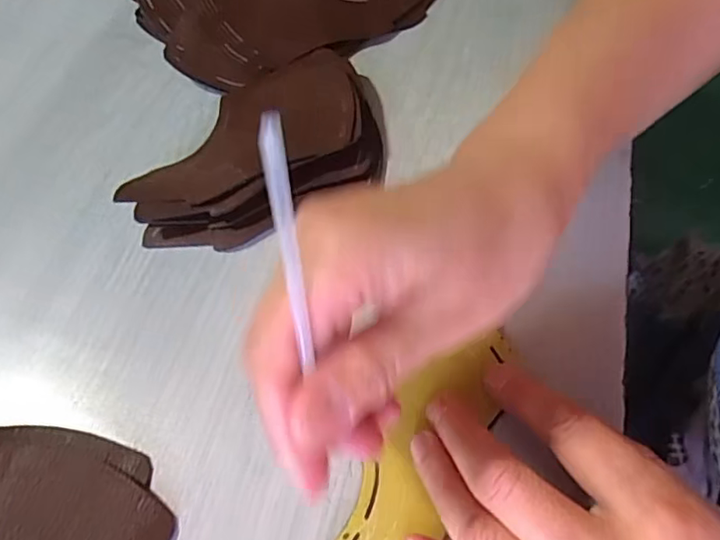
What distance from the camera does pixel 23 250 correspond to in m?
0.317

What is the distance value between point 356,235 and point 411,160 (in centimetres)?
17.7

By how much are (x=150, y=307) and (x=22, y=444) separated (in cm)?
8.0

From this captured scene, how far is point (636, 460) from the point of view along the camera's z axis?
0.629 feet

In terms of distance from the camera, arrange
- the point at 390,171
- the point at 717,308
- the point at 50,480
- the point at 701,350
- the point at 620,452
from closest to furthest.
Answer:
the point at 620,452 → the point at 50,480 → the point at 390,171 → the point at 701,350 → the point at 717,308

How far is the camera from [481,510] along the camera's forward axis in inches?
7.76

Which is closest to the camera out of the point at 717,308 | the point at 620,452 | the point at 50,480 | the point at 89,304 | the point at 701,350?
the point at 620,452

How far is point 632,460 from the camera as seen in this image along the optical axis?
0.630ft

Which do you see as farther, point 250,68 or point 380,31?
point 380,31

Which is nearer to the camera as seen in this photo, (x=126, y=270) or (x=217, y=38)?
(x=126, y=270)

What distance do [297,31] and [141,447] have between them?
260 millimetres

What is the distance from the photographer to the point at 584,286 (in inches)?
10.78

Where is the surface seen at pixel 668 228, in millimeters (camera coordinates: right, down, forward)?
(642, -88, 1185)

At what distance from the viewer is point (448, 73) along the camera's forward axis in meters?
0.361

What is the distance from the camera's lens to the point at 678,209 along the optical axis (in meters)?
1.174

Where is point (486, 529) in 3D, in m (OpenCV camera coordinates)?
(0.042, 0.086, 0.194)

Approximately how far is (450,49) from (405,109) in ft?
0.220

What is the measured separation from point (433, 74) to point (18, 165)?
10.22 inches

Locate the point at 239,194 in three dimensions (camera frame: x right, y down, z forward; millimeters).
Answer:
(-63, -40, 303)

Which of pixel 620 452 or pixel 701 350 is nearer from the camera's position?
pixel 620 452

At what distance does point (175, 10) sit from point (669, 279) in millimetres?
428

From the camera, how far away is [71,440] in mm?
248

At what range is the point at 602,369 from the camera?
25.7 cm
